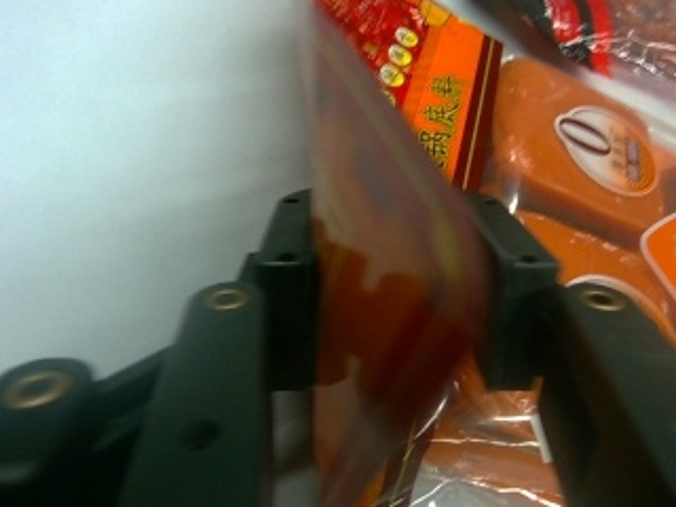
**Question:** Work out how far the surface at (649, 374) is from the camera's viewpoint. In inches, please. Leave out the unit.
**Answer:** 2.3

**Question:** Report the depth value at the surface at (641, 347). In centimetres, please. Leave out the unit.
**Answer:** 6.4

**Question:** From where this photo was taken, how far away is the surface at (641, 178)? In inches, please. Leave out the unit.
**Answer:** 5.5

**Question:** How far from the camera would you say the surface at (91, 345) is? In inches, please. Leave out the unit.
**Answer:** 3.7

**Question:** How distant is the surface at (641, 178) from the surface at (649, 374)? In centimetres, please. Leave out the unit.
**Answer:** 10.5

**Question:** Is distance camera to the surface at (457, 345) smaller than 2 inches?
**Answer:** no

